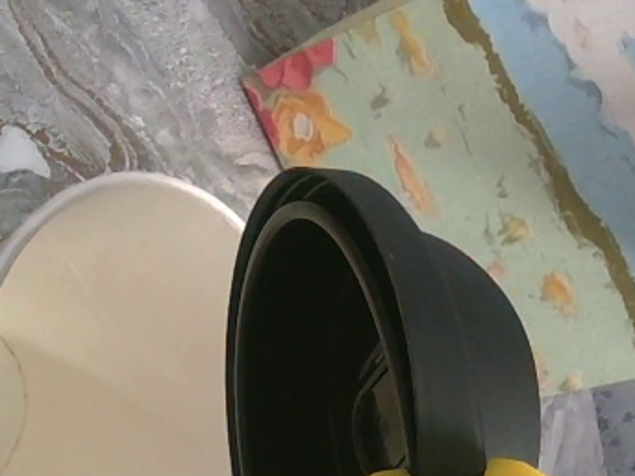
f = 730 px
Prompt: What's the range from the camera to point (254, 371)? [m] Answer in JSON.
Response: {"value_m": 0.156}

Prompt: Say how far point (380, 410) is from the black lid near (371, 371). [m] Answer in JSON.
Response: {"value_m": 0.008}

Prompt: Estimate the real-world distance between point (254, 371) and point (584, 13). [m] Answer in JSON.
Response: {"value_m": 0.209}

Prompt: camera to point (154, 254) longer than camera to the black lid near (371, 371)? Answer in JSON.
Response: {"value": true}

